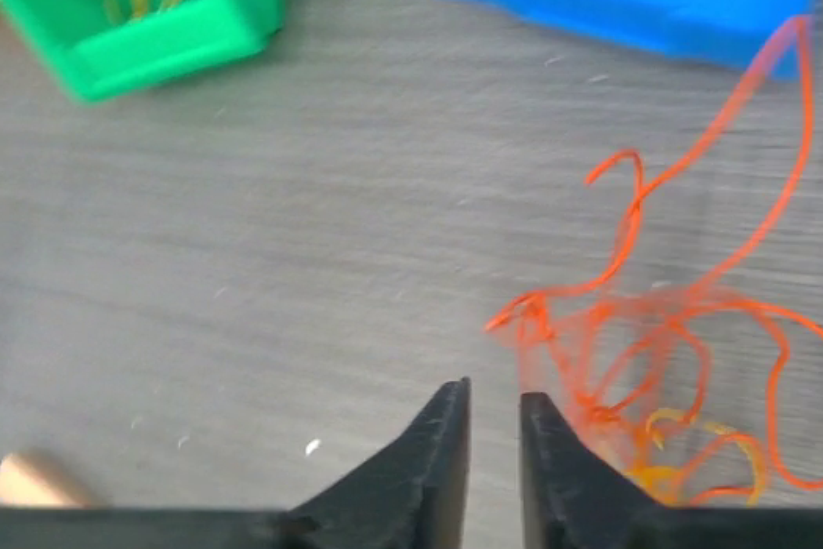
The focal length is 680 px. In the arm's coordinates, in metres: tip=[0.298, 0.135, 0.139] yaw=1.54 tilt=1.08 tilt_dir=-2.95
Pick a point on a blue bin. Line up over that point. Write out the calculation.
Blue bin: at (684, 0)
Spot straight below the gripper: (620, 413)
Error right in the picture: about 0.037 m
Error up in the picture: about 0.129 m
Picture right, in the arm's axes = (cos(yaw), sin(yaw)) = (cos(1.54), sin(1.54)) = (0.031, 1.000)
Picture up, in the arm's axes = (-sin(yaw), cos(yaw)) = (-1.000, 0.031)
Move = error right * picture right + error up * picture up = 0.037 * (0.031, 1.000) + 0.129 * (-1.000, 0.031) = (-0.128, 0.041) m
Target = tip + move = (0.298, 0.135) + (-0.128, 0.041) = (0.170, 0.176) m
Length of the move = sqrt((-0.128)^2 + 0.041^2) = 0.134 m
Lined up to begin with (within 0.02 m)? 0.134 >= 0.02, so no
